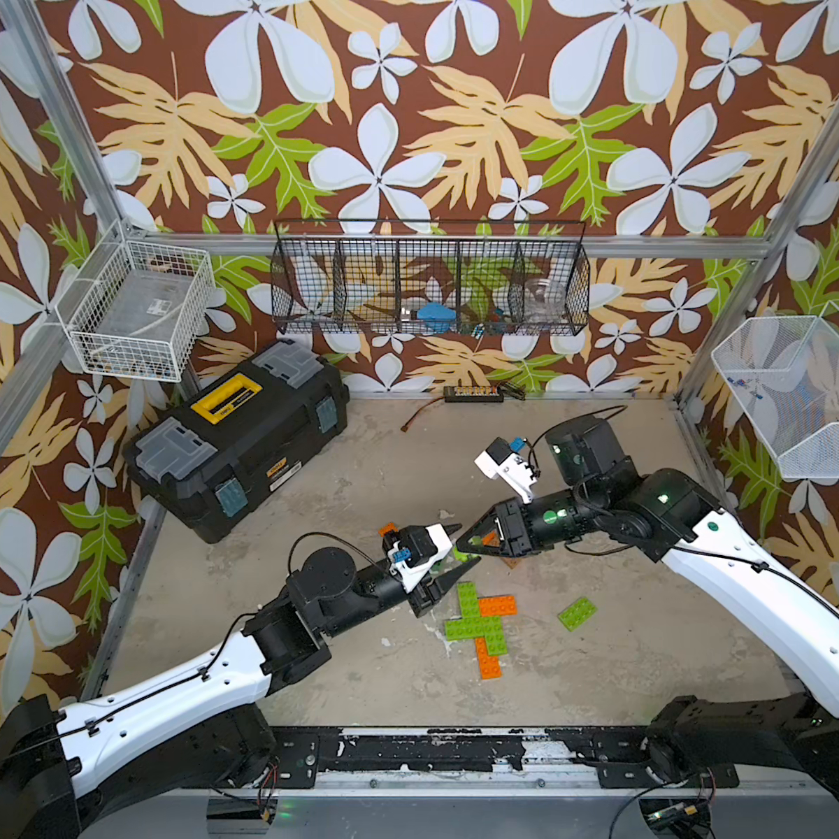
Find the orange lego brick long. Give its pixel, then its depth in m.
(490, 666), 0.843 m
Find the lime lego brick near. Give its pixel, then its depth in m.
(577, 614), 0.901 m
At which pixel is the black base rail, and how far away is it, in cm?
(615, 758), 75.7 cm
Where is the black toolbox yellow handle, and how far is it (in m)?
(202, 465), 0.878 m
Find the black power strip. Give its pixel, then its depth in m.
(450, 395), 1.225 m
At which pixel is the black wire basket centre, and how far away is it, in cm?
(377, 275), 100.2 cm
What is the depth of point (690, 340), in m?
1.154
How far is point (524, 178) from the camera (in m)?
0.874
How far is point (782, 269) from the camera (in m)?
0.953
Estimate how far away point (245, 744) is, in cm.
63.7
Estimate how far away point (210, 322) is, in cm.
110.9
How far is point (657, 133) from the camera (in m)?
0.817
